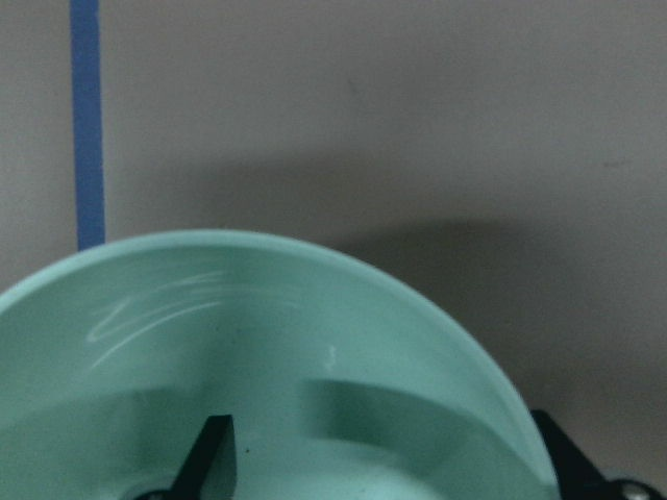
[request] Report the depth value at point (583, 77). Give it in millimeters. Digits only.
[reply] 161
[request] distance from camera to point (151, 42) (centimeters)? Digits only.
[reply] 16.1
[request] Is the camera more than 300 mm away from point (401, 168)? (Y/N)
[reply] N.
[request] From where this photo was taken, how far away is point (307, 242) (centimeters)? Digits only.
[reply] 16.8
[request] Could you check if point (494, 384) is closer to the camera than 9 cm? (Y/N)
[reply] N.
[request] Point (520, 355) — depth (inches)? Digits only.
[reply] 6.8
